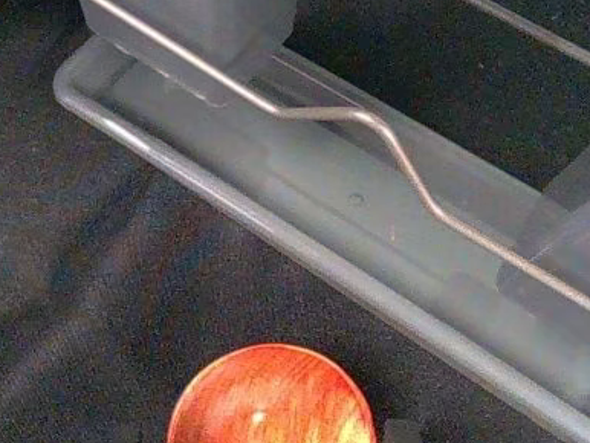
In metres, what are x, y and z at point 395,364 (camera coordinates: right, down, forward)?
(0.033, 0.048, 0.205)

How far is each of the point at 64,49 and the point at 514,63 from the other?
0.187 metres

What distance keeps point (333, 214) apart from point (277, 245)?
0.94 inches

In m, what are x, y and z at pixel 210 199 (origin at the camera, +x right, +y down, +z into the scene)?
(-0.029, -0.008, 0.206)

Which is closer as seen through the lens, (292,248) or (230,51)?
(230,51)

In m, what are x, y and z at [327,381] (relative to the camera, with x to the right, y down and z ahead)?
(0.009, 0.046, 0.176)

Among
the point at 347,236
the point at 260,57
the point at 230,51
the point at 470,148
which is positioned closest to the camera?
the point at 230,51

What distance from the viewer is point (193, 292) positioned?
0.679 ft

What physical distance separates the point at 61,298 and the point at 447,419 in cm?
13.4

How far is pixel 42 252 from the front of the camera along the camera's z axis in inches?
8.09

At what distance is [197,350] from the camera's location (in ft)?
0.656

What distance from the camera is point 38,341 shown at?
0.194 metres

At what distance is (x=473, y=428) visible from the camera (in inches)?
7.91

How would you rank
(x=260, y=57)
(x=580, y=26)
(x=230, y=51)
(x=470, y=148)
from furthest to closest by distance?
(x=580, y=26), (x=470, y=148), (x=260, y=57), (x=230, y=51)

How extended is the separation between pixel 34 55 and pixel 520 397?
0.716 feet

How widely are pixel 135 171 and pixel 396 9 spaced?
0.443ft

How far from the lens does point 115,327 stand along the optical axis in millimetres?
199

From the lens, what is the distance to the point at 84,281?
0.203 meters

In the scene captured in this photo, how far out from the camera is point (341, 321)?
20.9 cm

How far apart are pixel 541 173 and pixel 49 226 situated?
18.7 cm

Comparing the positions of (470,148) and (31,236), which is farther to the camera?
(470,148)

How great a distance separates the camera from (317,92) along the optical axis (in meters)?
0.234

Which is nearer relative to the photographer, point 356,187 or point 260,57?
point 260,57
